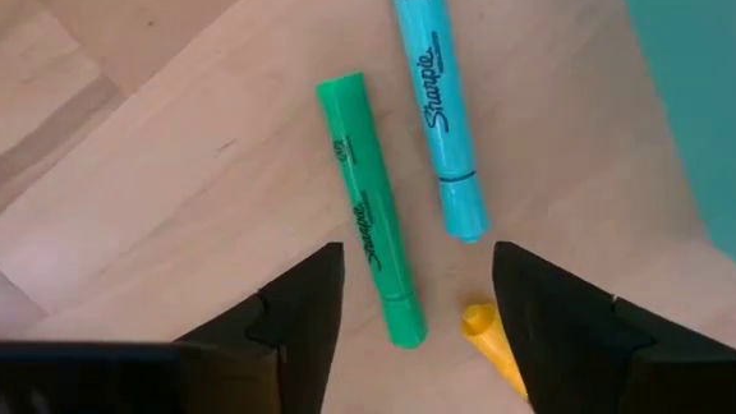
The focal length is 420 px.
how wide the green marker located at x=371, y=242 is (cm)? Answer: 1.7 centimetres
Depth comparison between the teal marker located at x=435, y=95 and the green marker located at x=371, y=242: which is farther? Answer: the green marker
